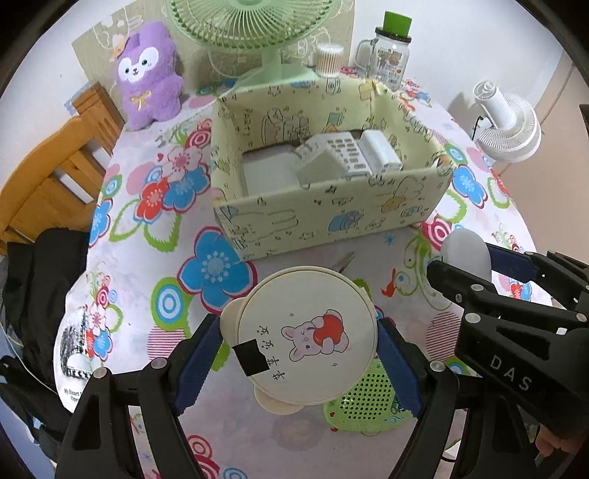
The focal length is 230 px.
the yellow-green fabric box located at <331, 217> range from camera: 17 cm
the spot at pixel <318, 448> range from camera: 16 cm
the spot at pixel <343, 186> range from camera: 14 cm
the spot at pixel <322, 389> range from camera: 10 cm
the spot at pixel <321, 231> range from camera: 19 cm
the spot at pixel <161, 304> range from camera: 21 cm
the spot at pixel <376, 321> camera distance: 11 cm
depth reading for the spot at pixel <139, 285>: 22 cm
